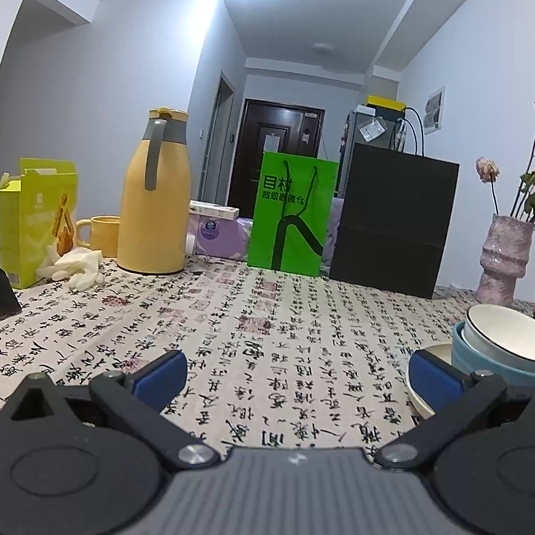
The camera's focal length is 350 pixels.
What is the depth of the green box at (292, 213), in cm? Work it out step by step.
Real size ≈ 17.7 cm
Edge pixels: (255, 207), (327, 219)
Apparent size = √((327 − 255)² + (219 − 207)²) = 73 px
Distance from the camera = focal length × real size ÷ apparent size = 350 × 17.7 ÷ 73 = 84.9 cm
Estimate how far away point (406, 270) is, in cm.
82.1
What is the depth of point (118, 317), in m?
0.429
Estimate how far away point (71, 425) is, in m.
0.061
